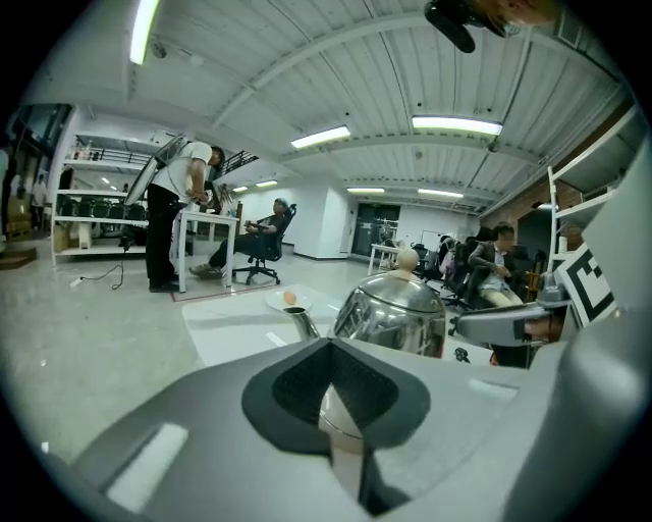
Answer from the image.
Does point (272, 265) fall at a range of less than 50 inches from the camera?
no
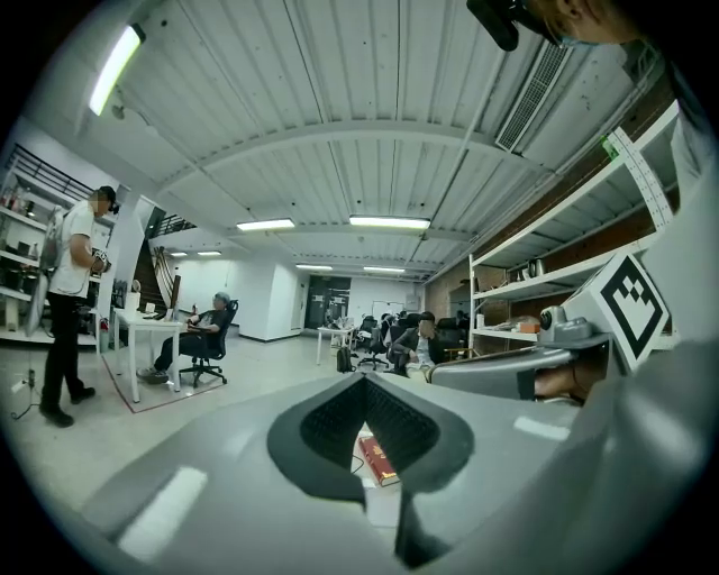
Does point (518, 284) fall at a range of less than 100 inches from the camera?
yes
